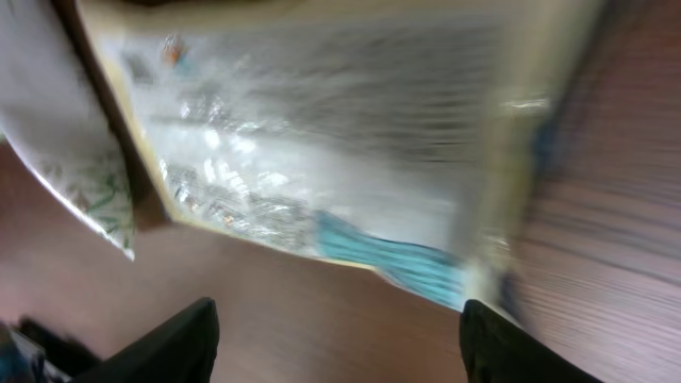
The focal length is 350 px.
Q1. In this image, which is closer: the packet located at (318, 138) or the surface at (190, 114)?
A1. the packet located at (318, 138)

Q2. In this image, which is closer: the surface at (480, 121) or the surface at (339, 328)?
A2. the surface at (480, 121)

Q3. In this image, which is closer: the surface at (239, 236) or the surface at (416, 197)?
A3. the surface at (416, 197)

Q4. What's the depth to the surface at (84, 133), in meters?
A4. 0.209 metres

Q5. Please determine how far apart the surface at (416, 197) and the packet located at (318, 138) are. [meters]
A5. 0.052 metres

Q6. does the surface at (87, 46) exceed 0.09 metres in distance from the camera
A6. yes

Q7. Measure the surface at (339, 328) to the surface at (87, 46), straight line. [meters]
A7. 0.226 metres

